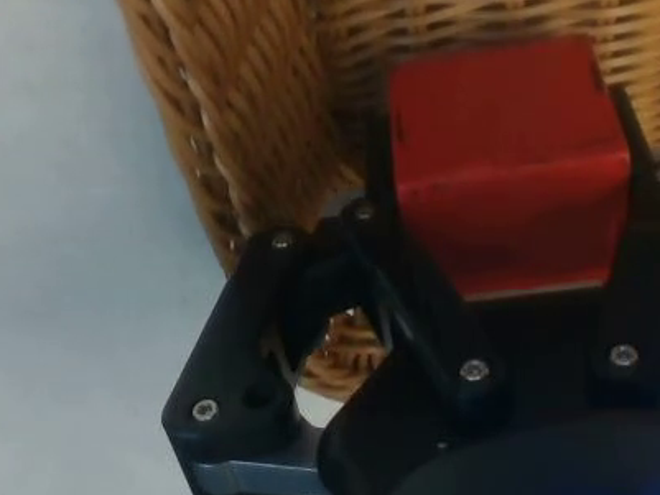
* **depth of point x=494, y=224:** 18.5 centimetres.
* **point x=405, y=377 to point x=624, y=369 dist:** 3.2 centimetres.
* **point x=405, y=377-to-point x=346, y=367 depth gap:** 14.6 centimetres.
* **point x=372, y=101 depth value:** 28.3 centimetres.
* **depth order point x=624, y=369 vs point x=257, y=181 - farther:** Point x=257, y=181.
